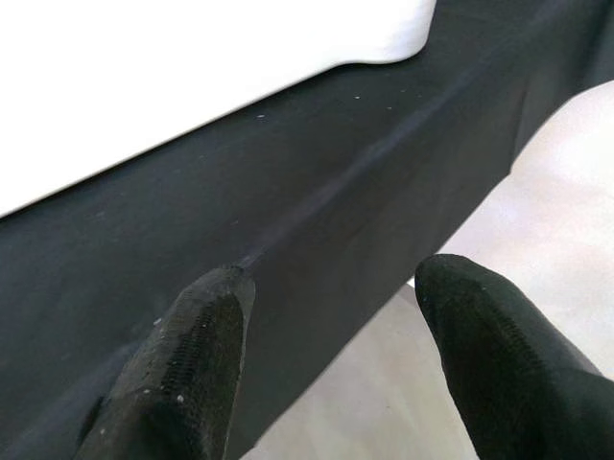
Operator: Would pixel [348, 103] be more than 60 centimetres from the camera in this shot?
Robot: No.
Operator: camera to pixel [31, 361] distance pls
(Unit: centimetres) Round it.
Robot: 15
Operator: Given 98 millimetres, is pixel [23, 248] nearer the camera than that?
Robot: No.
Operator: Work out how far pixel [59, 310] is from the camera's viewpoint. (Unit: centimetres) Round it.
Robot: 16
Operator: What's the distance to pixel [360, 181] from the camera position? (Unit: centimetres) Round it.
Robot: 21
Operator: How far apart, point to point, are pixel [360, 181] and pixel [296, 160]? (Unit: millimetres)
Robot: 36
